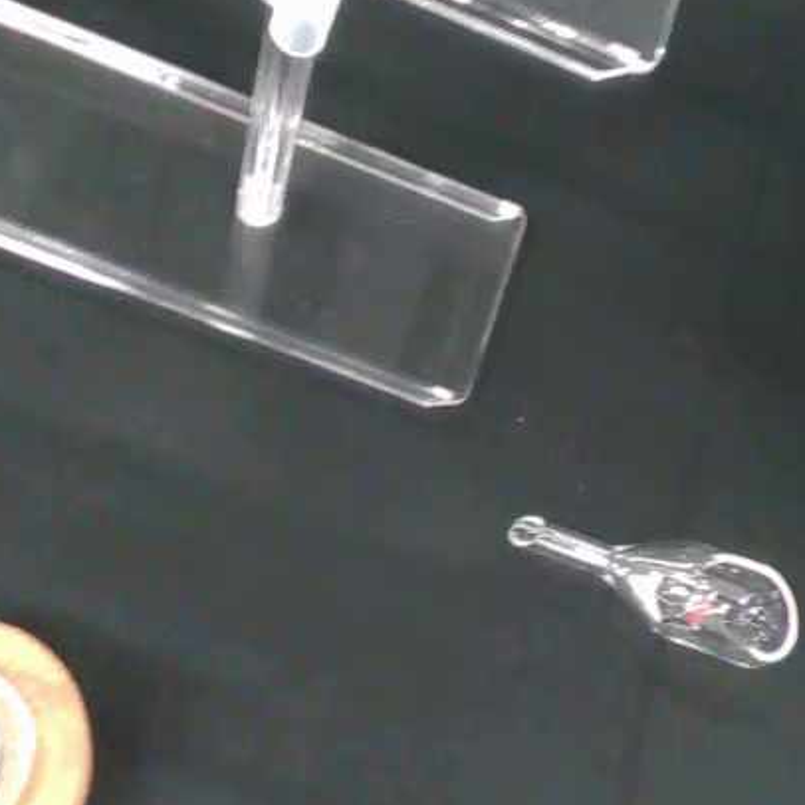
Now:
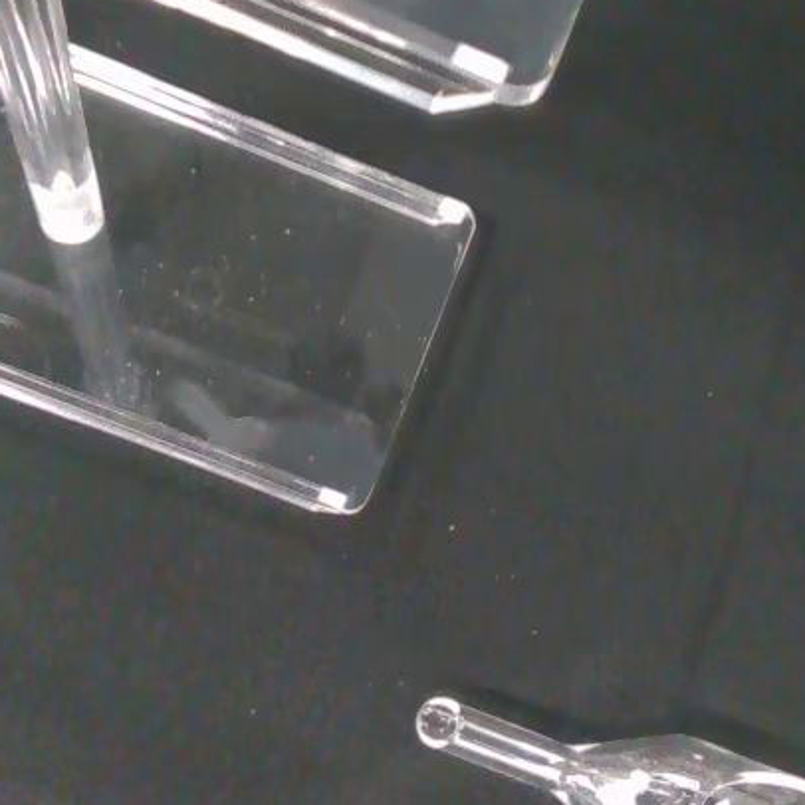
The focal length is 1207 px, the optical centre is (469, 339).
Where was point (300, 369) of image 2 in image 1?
[412, 311]
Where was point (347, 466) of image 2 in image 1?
[451, 373]
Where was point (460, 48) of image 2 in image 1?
[612, 43]
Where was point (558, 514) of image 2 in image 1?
[590, 409]
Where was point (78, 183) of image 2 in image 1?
[275, 177]
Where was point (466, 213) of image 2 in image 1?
[519, 211]
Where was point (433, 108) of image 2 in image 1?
[593, 77]
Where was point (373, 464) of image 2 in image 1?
[469, 373]
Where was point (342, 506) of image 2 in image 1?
[449, 399]
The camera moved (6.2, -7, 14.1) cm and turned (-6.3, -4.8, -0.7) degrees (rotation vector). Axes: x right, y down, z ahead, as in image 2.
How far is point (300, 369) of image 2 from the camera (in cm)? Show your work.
Match in image 1: (412, 311)
Lens distortion: small
Without the rotation = (412, 311) rotated by (6.3, 4.8, 0.7) degrees = (514, 177)
Shift in x = 514 - 300 = 214 px
Pixels from centre = 514 - 469 = 45 px
Depth = (focal length * move right - pixels from centre * move ahead) / shift = (1207 * 6.2 - 45 * 14.1) / 214 = (7483.4 - 634.5) / 214 = 6848.9 / 214 = 32.0 cm
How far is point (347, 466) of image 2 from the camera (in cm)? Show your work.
Match in image 1: (451, 373)
Lens distortion: small
Without the rotation = (451, 373) rotated by (6.3, 4.8, 0.7) degrees = (553, 240)
Shift in y = 240 - 466 = -226 px
Pixels from centre = 240 - 339 = -99 px
Depth = (focal length * move down - pixels from centre * move ahead) / shift = (1207 * (-7) - (-99) * 14.1) / (-226) = (-8449 - (-1395.9)) / (-226) = -7053.1 / (-226) = 31.2 cm
